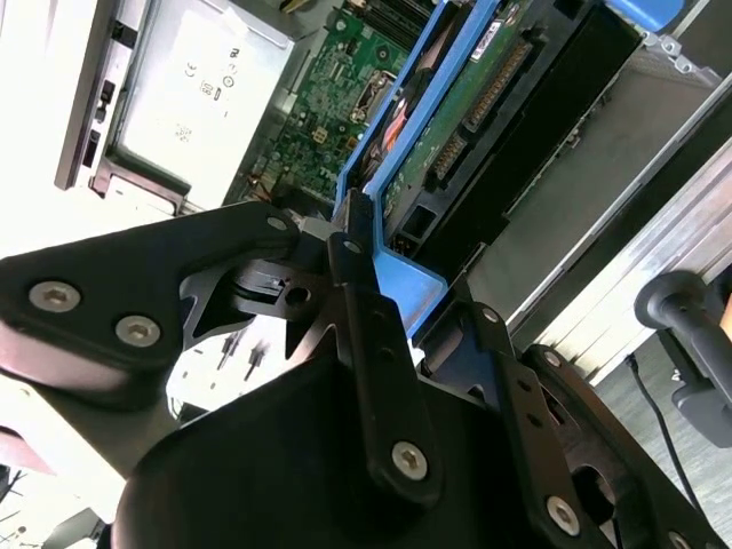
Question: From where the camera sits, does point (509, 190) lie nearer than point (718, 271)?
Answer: yes

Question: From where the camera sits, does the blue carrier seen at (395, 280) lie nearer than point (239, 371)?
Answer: yes

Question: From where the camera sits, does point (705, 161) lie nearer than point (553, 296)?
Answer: yes

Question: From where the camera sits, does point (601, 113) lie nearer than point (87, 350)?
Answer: no

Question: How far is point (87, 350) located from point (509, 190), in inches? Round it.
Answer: 4 inches

